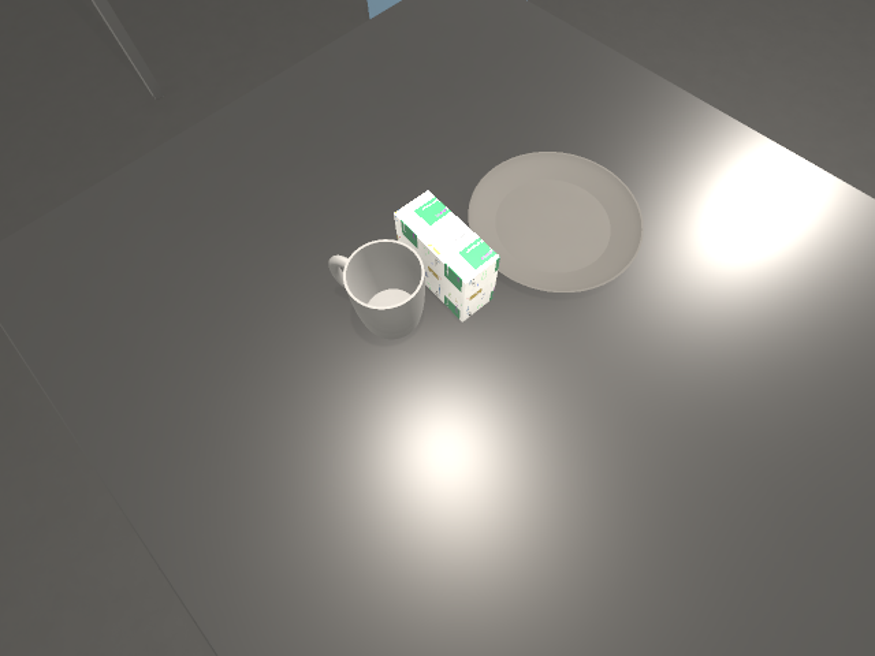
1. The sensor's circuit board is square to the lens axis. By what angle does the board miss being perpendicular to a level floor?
65°
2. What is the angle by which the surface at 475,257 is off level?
0°
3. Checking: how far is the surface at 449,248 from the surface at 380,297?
10.2 centimetres
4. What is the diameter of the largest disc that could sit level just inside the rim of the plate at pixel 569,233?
18.3 centimetres
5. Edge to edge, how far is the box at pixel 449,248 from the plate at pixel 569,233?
1.9 centimetres
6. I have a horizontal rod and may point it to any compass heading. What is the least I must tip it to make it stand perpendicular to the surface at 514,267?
69°
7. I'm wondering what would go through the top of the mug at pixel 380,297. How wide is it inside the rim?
6.6 centimetres
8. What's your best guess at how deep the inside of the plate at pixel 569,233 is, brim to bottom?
1.2 centimetres
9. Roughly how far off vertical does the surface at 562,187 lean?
89°
